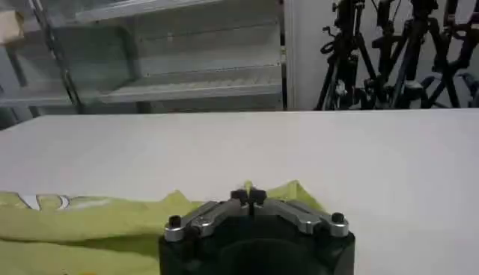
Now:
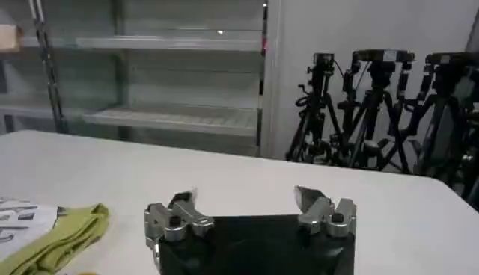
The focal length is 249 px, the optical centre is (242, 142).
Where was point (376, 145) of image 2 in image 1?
[420, 85]
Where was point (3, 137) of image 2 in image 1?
[23, 126]
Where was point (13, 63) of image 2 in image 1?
[23, 53]
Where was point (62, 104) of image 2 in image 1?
[77, 87]
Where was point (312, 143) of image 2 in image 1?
[344, 91]
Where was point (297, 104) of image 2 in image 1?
[322, 51]
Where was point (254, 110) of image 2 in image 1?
[277, 64]
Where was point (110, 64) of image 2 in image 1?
[116, 38]
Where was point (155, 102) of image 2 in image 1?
[169, 72]
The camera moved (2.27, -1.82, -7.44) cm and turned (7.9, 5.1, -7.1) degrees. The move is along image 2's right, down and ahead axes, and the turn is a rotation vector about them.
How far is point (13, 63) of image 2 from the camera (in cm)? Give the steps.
Match in image 1: (23, 53)
Lens distortion: small
Corrected for the turn = (23, 53) rotated by (-7.9, -5.1, 7.1) degrees = (4, 56)
Disparity in x = 4 - 13 = -9 px, too small to triangulate
Depth ≈ 166.9 cm
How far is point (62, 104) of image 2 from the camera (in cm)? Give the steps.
Match in image 1: (77, 87)
Lens distortion: small
Corrected for the turn = (77, 87) rotated by (-7.9, -5.1, 7.1) degrees = (55, 98)
Disparity in x = 55 - 62 = -7 px, too small to triangulate
Depth ≈ 115.7 cm
